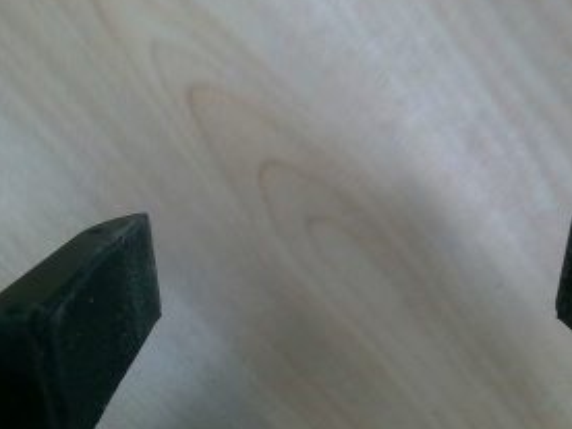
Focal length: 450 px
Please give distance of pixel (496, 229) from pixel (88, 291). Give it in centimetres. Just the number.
11

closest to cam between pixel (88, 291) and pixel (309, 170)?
pixel (88, 291)

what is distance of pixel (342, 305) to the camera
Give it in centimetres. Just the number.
14

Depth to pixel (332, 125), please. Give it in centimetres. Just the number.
13

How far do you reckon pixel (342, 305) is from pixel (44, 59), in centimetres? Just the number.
11

